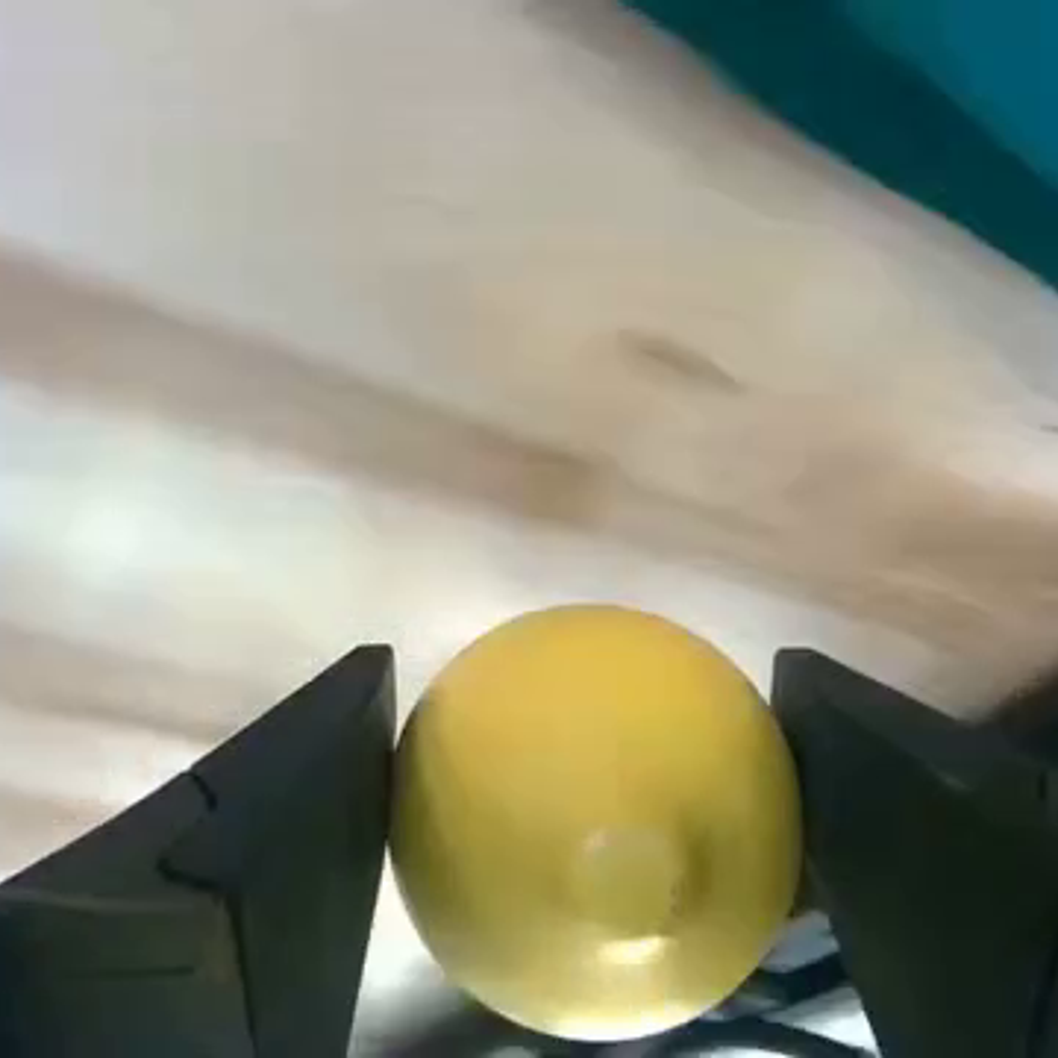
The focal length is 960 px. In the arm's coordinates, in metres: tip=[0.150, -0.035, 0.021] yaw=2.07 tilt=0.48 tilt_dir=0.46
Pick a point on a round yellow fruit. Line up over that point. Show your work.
Round yellow fruit: at (592, 768)
Going straight down, the gripper lands at: (615, 689)
Gap right in the image: about -0.004 m
Gap up in the image: about 0.015 m (as if seen from straight overhead; perspective puts the point's pixel below the landing spot)
Image right, in the arm's axes = (cos(yaw), sin(yaw)) = (cos(2.07), sin(2.07)) = (-0.479, 0.878)
Image up, in the arm's axes = (-sin(yaw), cos(yaw)) = (-0.878, -0.479)
Move = gap right * image right + gap up * image up = -0.004 * (-0.479, 0.878) + 0.015 * (-0.878, -0.479) = (-0.011, -0.011) m
New position = tip + move = (0.150, -0.035) + (-0.011, -0.011) = (0.139, -0.046) m
Length of the move = sqrt((-0.011)^2 + (-0.011)^2) = 0.016 m
Lined up to begin with (within 0.02 m)? 0.016 < 0.02, so yes
